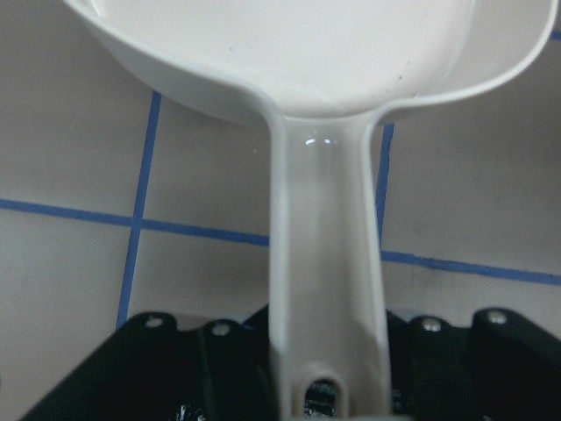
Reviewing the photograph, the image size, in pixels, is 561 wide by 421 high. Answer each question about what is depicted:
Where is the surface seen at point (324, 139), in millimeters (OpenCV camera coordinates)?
(14, -25, 142)

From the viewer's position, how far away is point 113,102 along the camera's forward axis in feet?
1.439

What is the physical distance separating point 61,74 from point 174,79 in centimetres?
37.9

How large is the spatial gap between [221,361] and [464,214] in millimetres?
372

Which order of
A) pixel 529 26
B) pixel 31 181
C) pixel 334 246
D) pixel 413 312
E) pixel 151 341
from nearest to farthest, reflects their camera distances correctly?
1. pixel 151 341
2. pixel 334 246
3. pixel 529 26
4. pixel 413 312
5. pixel 31 181

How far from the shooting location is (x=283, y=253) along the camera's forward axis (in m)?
0.124

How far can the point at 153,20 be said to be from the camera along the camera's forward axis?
0.596 ft

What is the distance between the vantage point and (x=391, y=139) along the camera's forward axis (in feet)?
1.394

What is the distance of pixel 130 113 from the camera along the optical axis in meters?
0.436

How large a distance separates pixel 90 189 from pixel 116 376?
14.85 inches

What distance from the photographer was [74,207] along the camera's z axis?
0.418 m

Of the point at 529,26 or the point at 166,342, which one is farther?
the point at 529,26

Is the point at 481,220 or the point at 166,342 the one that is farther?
the point at 481,220

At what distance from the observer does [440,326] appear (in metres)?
0.105

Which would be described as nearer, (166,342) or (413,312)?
(166,342)

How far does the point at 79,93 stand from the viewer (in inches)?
17.35

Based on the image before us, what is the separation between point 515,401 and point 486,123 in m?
0.390

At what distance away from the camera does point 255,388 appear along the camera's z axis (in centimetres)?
8.4

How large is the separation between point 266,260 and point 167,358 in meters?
0.301

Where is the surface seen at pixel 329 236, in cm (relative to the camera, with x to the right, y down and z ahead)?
(1.5, 0.9, 13.2)

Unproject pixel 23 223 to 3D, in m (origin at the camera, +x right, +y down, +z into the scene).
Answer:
(-0.270, 0.014, 0.418)

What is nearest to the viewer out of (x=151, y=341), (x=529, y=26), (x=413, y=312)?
(x=151, y=341)

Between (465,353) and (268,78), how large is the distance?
0.140 meters
